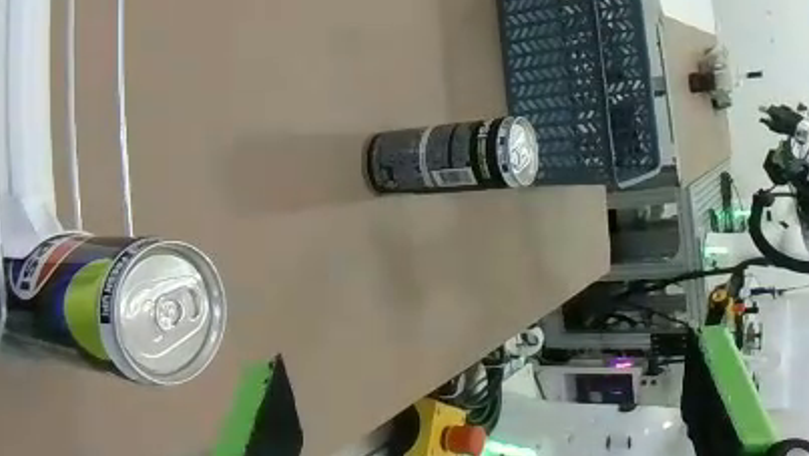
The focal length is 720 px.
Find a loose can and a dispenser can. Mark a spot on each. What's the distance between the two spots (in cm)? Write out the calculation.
Loose can: at (454, 155), depth ≈ 55.5 cm
Dispenser can: at (107, 306), depth ≈ 23.2 cm
Gap across the image ≈ 12.8 cm
Depth gap = 55.5 - 23.2 = 32.3 cm
Total distance = sqrt(gap across the image^2 + depth gap^2) = sqrt(12.8^2 + 32.3^2) = 34.7 cm
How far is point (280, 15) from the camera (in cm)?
53.3
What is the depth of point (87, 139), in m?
0.377
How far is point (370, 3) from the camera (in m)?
0.641
